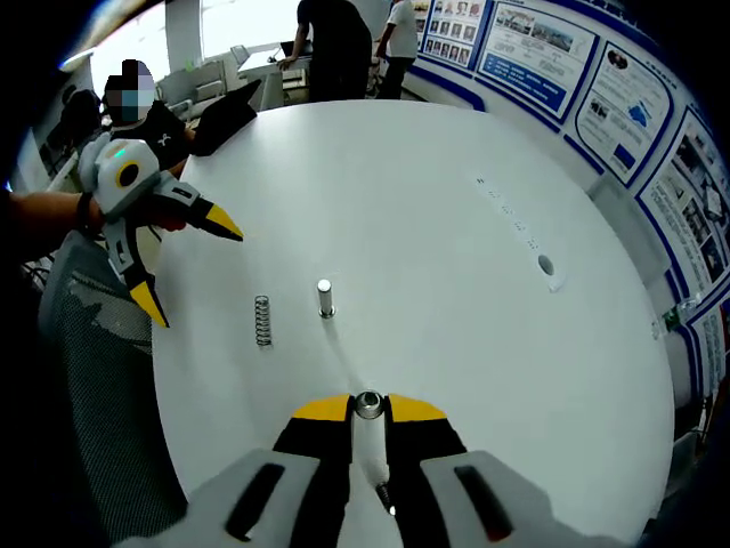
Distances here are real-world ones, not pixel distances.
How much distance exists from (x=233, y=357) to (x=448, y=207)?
368 millimetres

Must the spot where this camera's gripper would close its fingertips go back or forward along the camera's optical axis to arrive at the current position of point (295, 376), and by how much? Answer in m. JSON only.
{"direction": "forward", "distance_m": 0.091}

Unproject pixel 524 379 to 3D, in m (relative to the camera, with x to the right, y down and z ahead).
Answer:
(0.189, 0.118, 0.235)

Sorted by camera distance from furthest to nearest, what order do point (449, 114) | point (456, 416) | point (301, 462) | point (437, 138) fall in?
point (449, 114) > point (437, 138) > point (456, 416) > point (301, 462)

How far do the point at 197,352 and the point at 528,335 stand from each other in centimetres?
40.4

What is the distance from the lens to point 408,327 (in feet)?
0.839

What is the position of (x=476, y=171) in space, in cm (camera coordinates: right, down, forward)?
(22.7, -23.7, 44.1)

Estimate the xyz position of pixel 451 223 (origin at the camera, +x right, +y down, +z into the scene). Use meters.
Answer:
(0.123, -0.090, 0.344)

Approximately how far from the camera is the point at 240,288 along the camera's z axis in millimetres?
254

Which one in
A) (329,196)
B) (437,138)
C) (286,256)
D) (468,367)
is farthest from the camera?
(437,138)

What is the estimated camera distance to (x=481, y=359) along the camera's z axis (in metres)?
0.244

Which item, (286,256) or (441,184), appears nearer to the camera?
(286,256)

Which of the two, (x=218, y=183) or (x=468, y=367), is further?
(x=218, y=183)

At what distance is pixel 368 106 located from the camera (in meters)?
0.564

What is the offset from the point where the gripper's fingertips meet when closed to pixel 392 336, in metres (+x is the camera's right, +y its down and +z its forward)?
(0.021, -0.006, 0.123)

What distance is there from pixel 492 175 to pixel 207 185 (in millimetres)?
579

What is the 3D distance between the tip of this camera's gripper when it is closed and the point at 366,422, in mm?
104

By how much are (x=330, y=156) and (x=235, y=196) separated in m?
0.185

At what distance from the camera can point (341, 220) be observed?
320 millimetres

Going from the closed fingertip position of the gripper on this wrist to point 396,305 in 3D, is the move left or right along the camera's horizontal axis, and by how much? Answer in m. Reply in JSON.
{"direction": "right", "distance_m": 0.026}

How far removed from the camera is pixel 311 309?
0.830 ft

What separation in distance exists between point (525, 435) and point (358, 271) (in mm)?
289

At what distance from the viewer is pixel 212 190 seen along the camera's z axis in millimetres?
333

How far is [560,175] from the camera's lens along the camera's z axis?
1.867 ft

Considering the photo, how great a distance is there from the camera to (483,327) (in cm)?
26.5

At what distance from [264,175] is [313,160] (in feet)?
0.304
